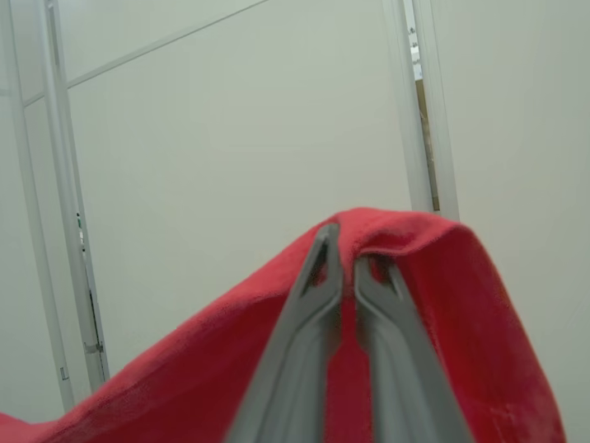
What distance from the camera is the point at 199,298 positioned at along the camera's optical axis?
1015mm

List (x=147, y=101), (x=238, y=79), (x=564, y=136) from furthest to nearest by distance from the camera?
1. (x=147, y=101)
2. (x=238, y=79)
3. (x=564, y=136)

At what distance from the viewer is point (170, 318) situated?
1.07 m

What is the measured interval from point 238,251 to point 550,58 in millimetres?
703

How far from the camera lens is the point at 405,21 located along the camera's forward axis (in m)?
0.67

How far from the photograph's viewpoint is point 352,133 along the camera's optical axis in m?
0.75

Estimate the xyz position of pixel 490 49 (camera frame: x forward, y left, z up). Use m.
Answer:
(0.612, -0.314, 0.277)

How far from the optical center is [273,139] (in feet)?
2.78

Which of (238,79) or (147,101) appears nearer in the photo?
(238,79)

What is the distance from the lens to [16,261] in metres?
1.14

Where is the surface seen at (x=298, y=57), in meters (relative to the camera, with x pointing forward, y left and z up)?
(0.786, -0.009, 0.321)

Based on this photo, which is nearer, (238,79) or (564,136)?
(564,136)

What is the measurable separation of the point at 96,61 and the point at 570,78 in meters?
1.08

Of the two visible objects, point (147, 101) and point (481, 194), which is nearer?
point (481, 194)

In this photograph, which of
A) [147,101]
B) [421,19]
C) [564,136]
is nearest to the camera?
[564,136]

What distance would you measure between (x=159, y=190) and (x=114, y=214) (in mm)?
188

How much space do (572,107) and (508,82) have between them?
4.00 inches

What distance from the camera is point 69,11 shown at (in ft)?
3.66

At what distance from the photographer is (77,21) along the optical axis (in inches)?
43.40

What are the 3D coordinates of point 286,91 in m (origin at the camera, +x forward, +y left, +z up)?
(0.814, 0.016, 0.262)

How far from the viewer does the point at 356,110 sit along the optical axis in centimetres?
74.4

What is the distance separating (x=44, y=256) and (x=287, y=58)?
0.89 meters

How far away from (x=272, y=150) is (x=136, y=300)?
588mm
